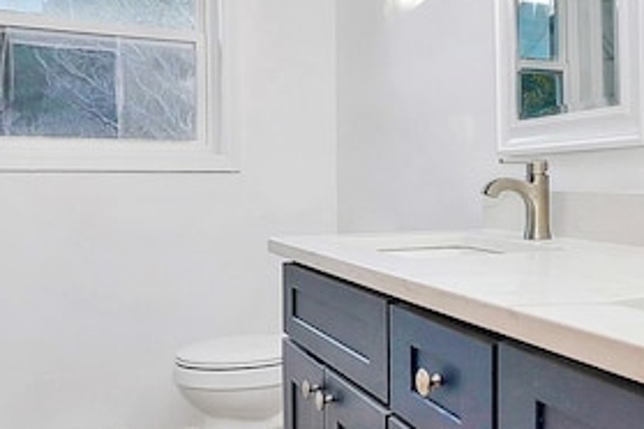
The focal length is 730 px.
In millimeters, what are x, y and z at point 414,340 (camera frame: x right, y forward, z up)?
(126, 973, -167)

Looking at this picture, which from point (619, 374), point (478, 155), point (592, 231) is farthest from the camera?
point (478, 155)

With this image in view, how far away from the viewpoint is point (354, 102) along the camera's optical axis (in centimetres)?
281

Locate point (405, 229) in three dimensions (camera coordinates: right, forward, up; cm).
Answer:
(27, 236, -5)

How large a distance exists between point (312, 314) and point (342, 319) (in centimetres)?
17

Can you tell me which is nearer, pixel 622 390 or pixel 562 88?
pixel 622 390

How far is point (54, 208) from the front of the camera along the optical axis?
9.07ft

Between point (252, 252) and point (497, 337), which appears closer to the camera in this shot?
point (497, 337)

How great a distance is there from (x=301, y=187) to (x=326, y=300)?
171 centimetres

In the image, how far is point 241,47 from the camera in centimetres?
290

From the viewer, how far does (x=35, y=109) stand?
9.31 ft

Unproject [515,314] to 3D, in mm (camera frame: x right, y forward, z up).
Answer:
(193, 704, -100)

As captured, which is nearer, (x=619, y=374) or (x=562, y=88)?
(x=619, y=374)

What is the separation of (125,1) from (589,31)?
199cm

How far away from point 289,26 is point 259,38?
13cm

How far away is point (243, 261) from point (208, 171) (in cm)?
37

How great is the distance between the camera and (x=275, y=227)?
2.98 meters

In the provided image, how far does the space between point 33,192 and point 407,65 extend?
1.35m

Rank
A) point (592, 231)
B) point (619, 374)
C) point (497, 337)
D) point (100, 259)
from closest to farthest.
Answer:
point (619, 374) → point (497, 337) → point (592, 231) → point (100, 259)

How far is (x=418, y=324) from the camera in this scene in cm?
96

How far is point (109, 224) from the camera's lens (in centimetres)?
282

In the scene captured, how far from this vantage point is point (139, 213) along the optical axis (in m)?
2.85

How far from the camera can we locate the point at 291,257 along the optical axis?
1.49 metres
